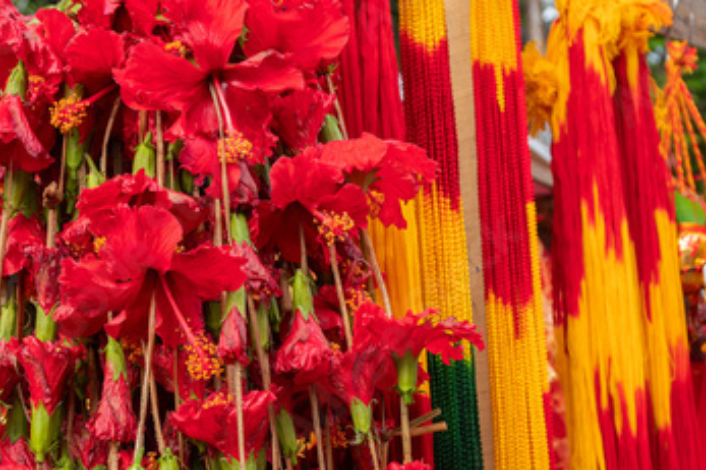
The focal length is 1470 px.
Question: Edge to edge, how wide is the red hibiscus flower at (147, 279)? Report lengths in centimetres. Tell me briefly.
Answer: It's about 10.0 centimeters across.

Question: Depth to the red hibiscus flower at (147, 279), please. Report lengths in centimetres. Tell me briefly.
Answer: Roughly 83.0 centimeters.

